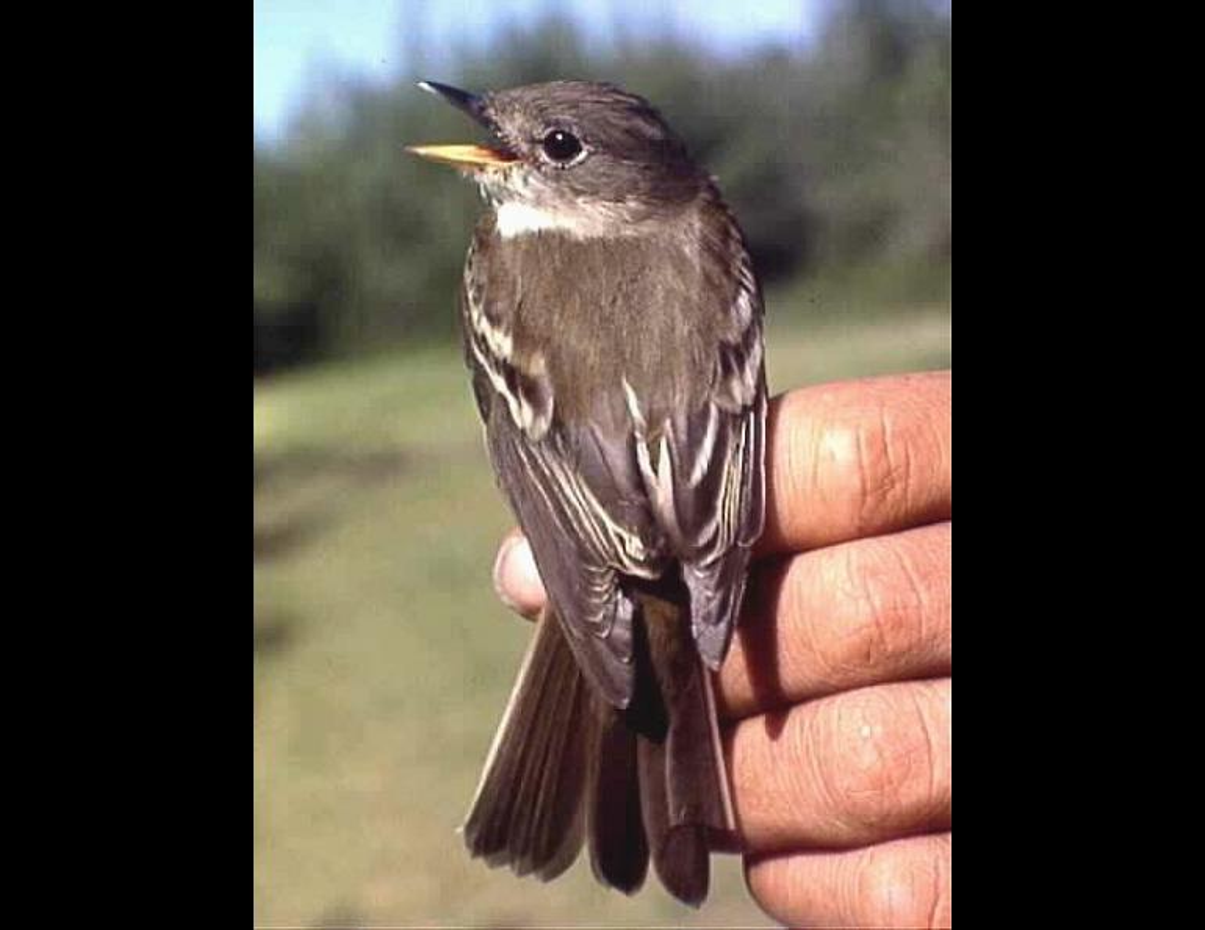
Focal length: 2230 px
### Width of the small bird at (611, 476) greater than 20 millimetres?
yep

